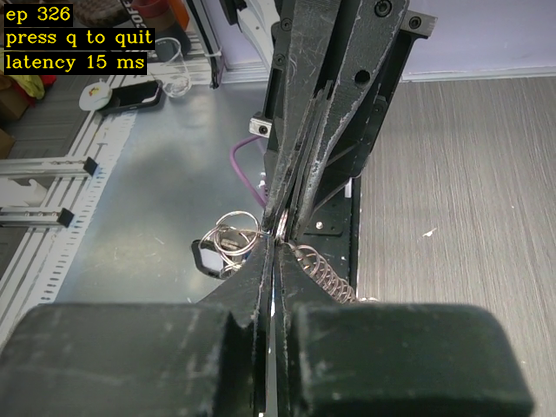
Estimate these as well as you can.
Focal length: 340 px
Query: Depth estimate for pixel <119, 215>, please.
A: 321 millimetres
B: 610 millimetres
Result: B: 610 millimetres
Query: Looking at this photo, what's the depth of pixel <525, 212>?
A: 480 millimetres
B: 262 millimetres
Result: A: 480 millimetres
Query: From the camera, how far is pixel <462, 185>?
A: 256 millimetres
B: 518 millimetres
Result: B: 518 millimetres
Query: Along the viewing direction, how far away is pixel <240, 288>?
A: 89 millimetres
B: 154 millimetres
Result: A: 89 millimetres
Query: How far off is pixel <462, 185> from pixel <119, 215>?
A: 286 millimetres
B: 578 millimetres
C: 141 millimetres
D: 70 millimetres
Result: B: 578 millimetres
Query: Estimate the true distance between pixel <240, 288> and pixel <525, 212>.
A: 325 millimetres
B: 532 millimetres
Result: B: 532 millimetres
